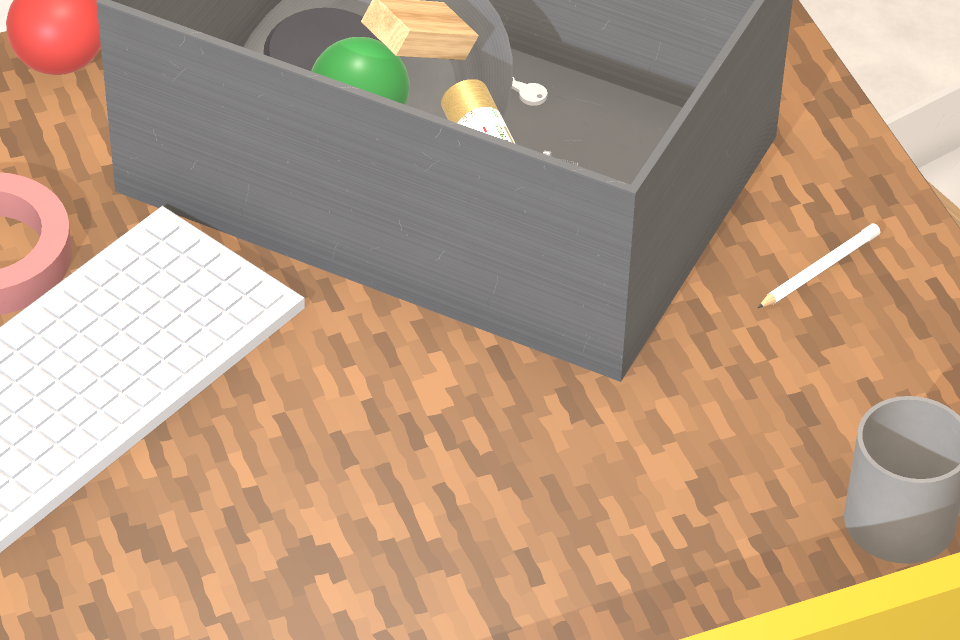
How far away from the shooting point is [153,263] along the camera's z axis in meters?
1.99

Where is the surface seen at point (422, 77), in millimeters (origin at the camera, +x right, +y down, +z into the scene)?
(-39, -166, 2066)

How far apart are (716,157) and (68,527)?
48.5cm

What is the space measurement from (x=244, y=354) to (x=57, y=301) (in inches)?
5.03

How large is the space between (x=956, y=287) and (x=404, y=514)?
416mm

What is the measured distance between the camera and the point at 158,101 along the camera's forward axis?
197.0 centimetres

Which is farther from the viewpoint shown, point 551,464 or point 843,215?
point 843,215

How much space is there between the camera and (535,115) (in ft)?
6.92

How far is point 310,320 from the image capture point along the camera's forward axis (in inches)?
77.79

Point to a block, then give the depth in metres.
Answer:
(420, 29), 1.974 metres

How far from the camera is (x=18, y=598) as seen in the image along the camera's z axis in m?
1.81

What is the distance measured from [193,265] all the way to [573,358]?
25.9 cm

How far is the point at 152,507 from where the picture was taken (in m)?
1.86

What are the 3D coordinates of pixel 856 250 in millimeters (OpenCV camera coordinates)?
(254, -47, 2029)

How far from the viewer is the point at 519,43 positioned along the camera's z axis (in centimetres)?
215.2

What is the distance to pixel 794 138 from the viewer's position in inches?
82.83

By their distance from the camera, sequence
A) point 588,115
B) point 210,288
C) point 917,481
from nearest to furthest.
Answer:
point 917,481, point 210,288, point 588,115
